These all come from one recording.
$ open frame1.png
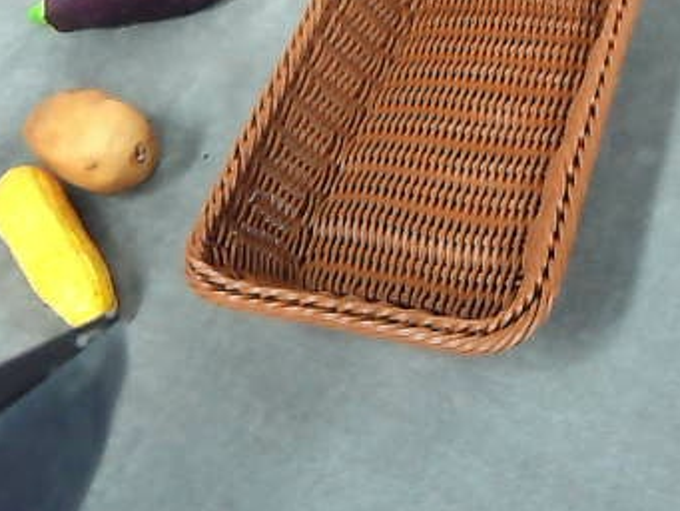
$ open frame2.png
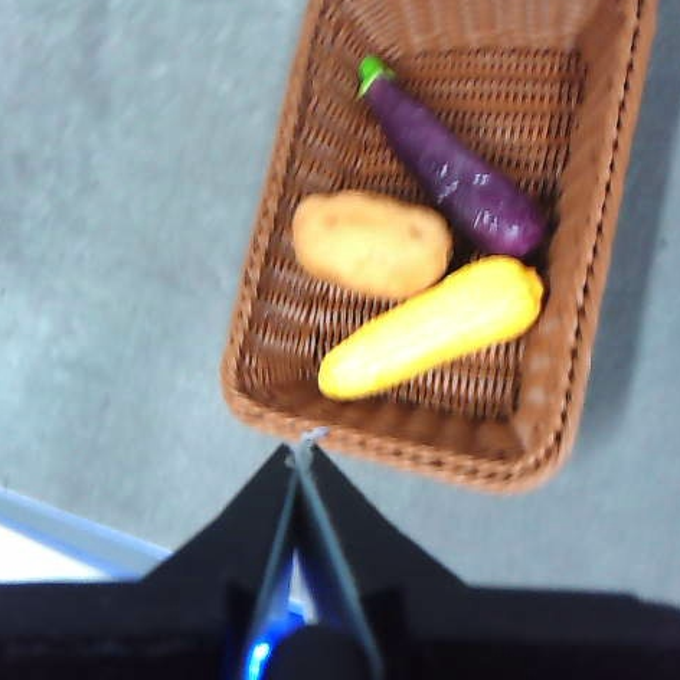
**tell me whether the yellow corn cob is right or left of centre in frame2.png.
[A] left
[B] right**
[B]

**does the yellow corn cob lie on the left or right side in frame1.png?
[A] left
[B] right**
[A]

